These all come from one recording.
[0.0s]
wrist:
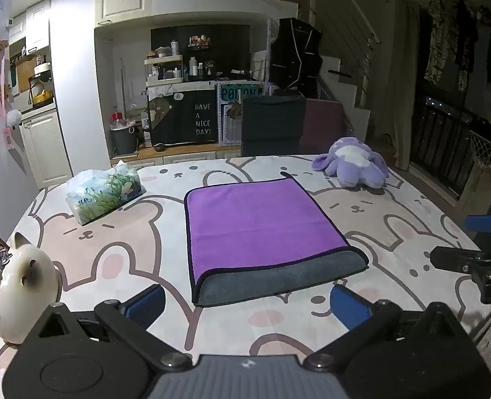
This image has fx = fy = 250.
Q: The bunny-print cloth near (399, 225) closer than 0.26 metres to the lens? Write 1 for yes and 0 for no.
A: 0
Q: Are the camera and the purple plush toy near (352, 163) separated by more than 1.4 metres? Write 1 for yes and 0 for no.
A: 0
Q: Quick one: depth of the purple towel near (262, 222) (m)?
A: 0.504 metres.
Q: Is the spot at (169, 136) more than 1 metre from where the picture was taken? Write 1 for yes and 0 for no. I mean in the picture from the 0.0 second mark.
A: 1
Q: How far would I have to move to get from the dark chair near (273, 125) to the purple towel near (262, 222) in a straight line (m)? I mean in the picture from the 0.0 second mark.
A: 1.003 metres.
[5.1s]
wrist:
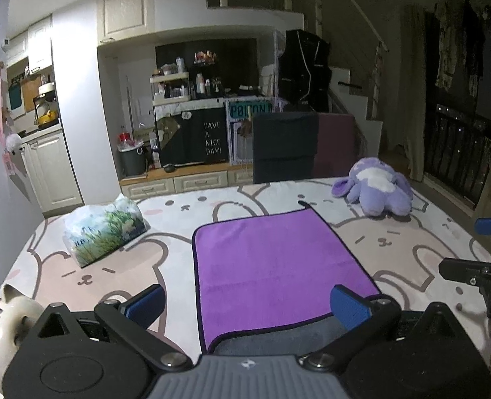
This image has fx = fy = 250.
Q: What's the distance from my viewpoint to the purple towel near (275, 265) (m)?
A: 0.429 metres.
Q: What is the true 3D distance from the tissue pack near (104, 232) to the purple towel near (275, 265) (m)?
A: 0.343 metres.
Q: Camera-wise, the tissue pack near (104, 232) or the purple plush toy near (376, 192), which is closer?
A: The tissue pack.
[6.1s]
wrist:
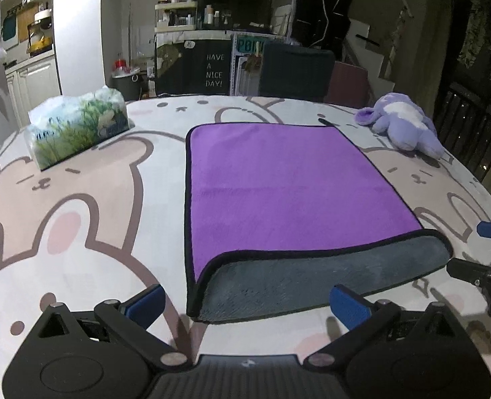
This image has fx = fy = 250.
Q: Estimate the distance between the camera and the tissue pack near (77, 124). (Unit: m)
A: 0.314 metres.
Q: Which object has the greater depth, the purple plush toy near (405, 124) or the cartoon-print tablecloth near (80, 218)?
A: The purple plush toy.
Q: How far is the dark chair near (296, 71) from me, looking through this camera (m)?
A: 1.099 metres.
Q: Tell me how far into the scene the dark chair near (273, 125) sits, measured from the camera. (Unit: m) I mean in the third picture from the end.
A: 1.380 metres.
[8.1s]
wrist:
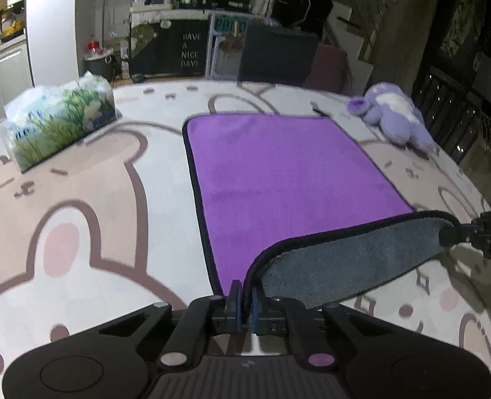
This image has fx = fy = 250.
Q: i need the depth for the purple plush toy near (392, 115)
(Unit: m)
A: 0.456 metres.
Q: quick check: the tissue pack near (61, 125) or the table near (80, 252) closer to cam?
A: The table.
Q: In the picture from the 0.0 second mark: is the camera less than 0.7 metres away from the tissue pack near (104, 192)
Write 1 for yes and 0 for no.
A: 1
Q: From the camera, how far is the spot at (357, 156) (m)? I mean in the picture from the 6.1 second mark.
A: 0.393 metres.
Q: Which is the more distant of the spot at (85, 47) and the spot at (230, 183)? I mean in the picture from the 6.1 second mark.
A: The spot at (85, 47).
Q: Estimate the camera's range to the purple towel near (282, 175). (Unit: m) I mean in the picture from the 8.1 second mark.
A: 0.305 metres.
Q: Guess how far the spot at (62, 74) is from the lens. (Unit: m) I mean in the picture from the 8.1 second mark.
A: 1.384 metres.
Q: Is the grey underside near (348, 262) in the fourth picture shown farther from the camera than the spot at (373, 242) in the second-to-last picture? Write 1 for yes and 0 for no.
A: 0
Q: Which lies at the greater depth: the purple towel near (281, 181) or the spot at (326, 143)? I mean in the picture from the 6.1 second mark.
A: The spot at (326, 143).
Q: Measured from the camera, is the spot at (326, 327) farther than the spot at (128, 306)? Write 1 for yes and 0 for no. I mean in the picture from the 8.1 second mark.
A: 0
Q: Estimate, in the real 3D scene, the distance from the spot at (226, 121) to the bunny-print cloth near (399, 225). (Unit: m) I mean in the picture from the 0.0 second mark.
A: 1.904 metres.
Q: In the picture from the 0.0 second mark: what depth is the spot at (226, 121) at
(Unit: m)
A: 2.177 metres.
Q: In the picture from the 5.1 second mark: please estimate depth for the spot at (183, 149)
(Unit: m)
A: 2.166 metres.
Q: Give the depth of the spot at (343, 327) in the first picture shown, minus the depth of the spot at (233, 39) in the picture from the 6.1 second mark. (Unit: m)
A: -1.369 metres.
